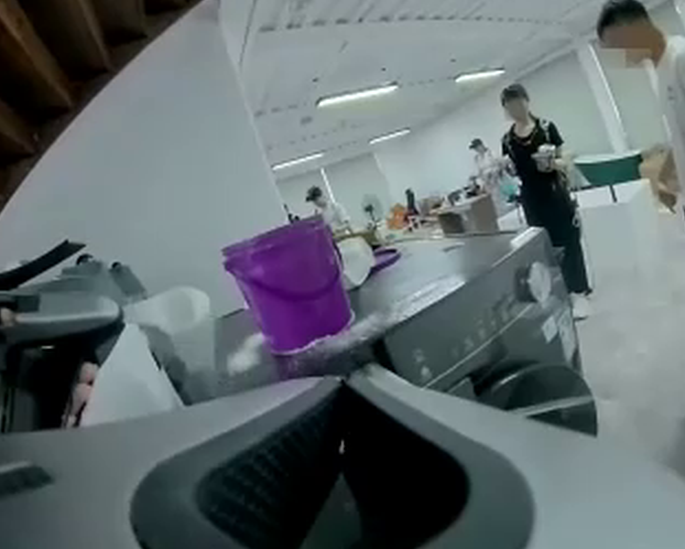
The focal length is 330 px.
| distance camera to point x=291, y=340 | 18.2 in |
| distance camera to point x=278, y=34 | 91.0 in |
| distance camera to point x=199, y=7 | 60.1 in |
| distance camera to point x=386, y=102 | 169.8 in |
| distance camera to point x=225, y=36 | 70.7 in |
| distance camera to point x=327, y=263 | 18.0 in |
